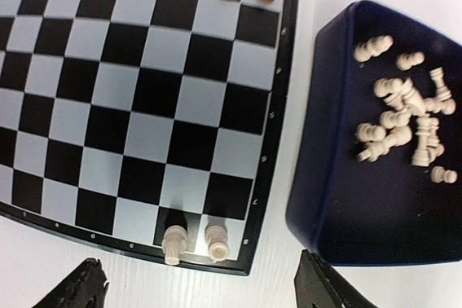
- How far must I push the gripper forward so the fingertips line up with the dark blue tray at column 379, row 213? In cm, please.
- 9.4 cm
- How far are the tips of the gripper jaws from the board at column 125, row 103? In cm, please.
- 13.6 cm
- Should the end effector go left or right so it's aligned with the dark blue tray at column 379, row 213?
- right
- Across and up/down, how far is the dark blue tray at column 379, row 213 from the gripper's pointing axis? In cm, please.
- 16.1 cm right, then 7.1 cm down
